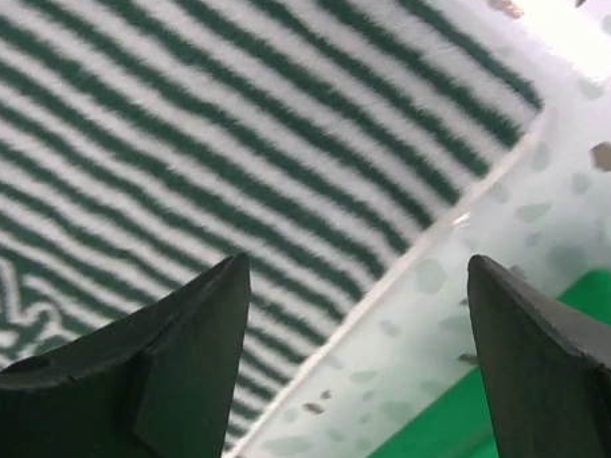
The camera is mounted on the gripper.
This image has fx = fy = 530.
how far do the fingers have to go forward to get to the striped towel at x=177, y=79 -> 3.2 inches.
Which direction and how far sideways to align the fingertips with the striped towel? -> Left by 2.7 inches.
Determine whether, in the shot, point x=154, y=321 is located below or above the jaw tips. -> Below.
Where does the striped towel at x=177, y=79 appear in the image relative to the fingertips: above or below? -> Above.
